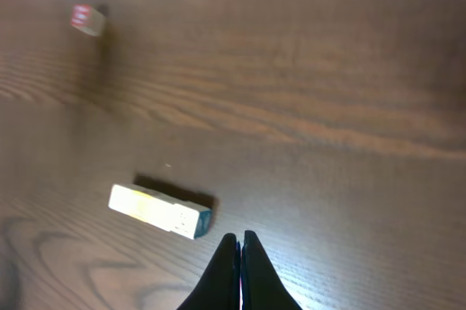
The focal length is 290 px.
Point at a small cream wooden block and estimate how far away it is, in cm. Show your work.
Location: (88, 20)
Opposite edges: (82, 30), (93, 8)
Size in the image = √((93 - 82)² + (30 - 8)²) = 25 px
Actual size ≈ 3.6 cm
Depth = focal length · actual size / size in the image = 290 · 3.6 / 25 = 41.8 cm
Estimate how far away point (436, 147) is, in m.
0.251
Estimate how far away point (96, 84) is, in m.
0.424
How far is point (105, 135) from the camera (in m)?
0.406
